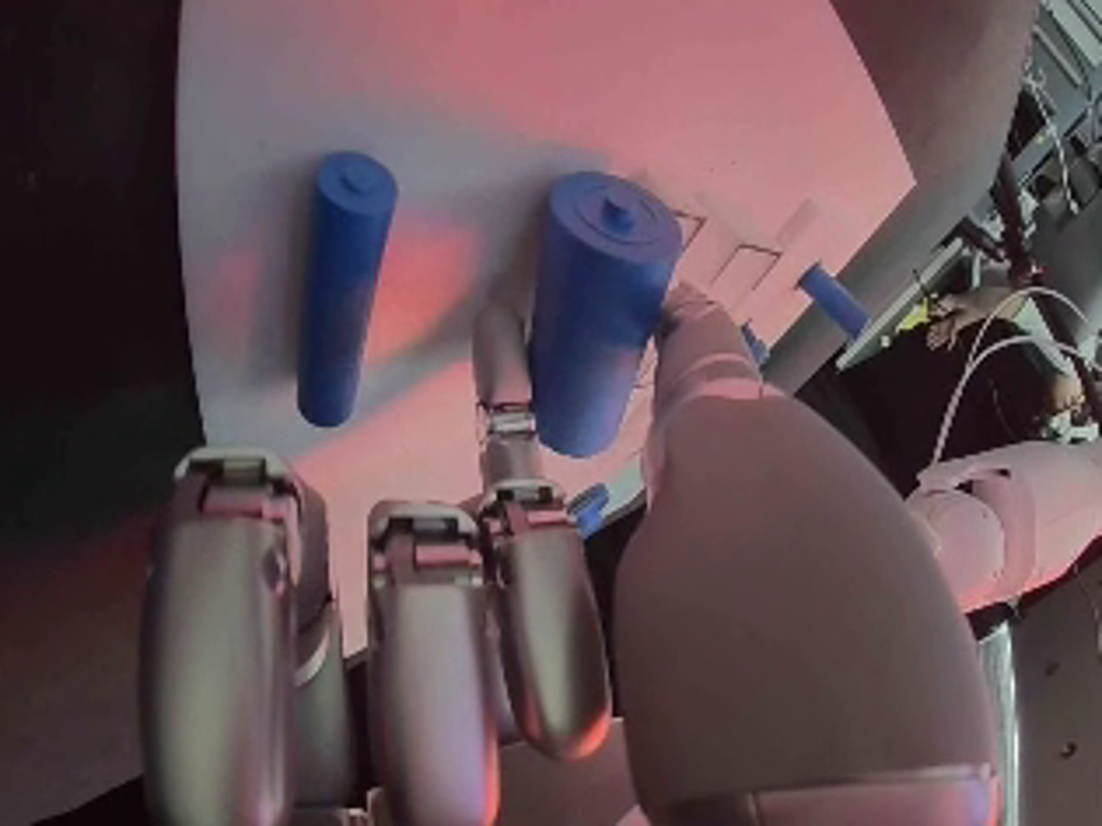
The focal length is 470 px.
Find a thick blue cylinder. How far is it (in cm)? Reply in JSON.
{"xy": [355, 201], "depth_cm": 6.4}
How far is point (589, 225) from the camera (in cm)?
9.7
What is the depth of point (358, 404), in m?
0.121
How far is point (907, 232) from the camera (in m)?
0.391
